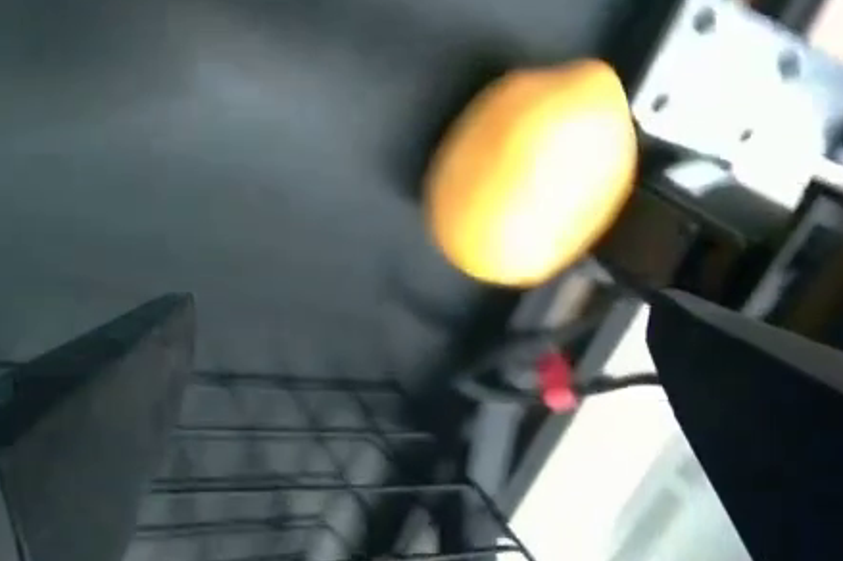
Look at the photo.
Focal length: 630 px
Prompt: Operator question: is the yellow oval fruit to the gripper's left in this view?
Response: No.

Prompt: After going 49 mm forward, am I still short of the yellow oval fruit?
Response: Yes.

